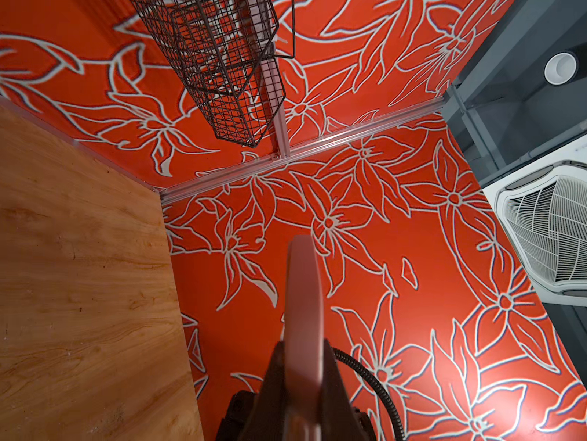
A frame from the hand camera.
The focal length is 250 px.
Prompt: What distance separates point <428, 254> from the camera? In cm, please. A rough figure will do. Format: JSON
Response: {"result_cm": 72}

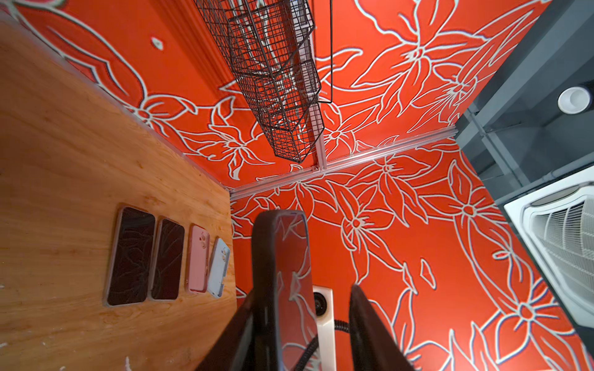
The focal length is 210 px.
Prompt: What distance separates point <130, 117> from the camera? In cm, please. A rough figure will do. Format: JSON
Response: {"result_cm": 44}

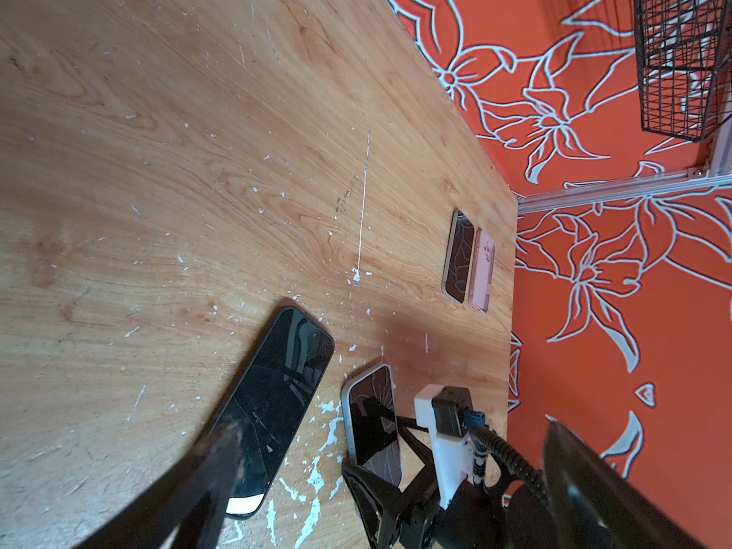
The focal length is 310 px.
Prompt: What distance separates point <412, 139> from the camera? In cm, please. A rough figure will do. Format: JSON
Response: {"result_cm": 45}

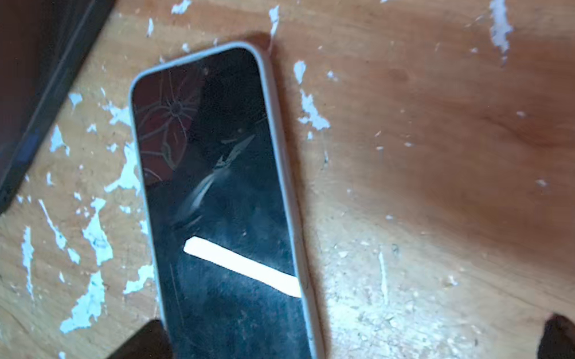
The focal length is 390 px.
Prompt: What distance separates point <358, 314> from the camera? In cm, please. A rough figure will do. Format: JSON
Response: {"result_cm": 18}

